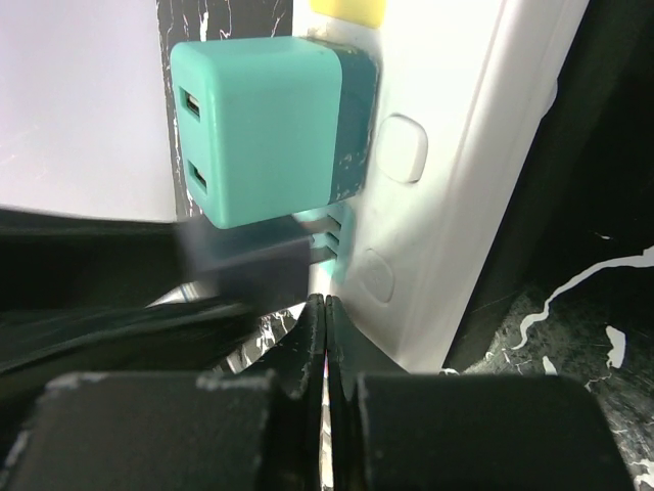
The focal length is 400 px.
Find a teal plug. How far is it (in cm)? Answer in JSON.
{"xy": [276, 109], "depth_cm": 8.6}
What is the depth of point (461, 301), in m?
0.122
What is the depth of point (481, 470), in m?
0.030
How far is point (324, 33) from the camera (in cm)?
11.1
